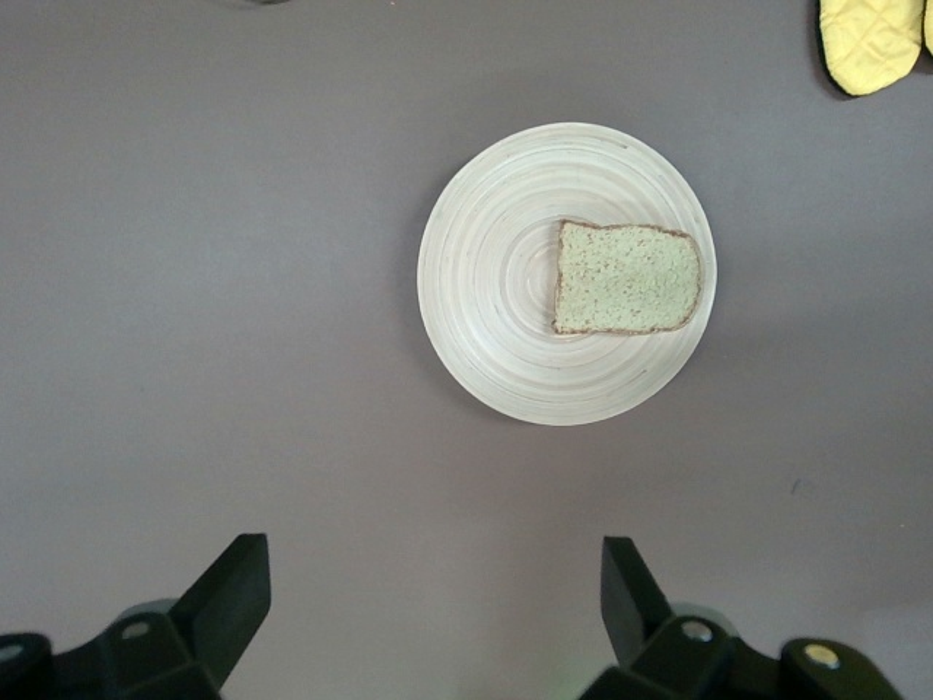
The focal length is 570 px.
### The spot occupied by the toast at pixel (627, 279) is where the round pale wooden plate at pixel (487, 292) needs to end up; what move in the camera's left/right, up/down and forward/back directions gets it there?
Right 14.0 cm, up 1.1 cm and back 2.3 cm

### Is the toast at pixel (627, 279) narrower than 7 cm or not? Answer yes or no.
No

